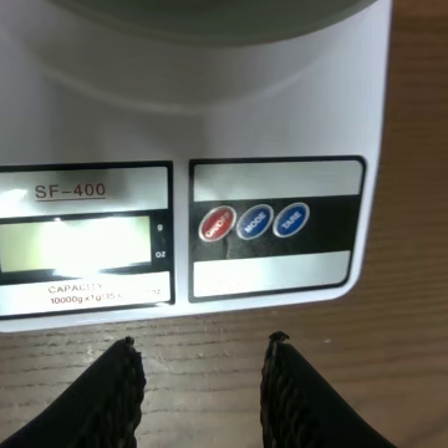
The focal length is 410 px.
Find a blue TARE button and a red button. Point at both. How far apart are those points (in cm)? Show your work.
Blue TARE button: pixel (293, 217), depth: about 15.3 cm
Red button: pixel (218, 223), depth: about 14.8 cm
Gap in the image plane: about 2.9 cm
Depth gap = 15.3 - 14.8 = 0.5 cm
Straight-line distance = sqrt(gap in the image plane^2 + depth gap^2) = sqrt(2.9^2 + 0.5^2) = 2.9 cm
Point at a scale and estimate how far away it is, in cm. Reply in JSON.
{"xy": [157, 126], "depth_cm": 13.2}
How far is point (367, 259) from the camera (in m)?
0.187
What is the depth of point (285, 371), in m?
0.081
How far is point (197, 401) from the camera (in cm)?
18.4
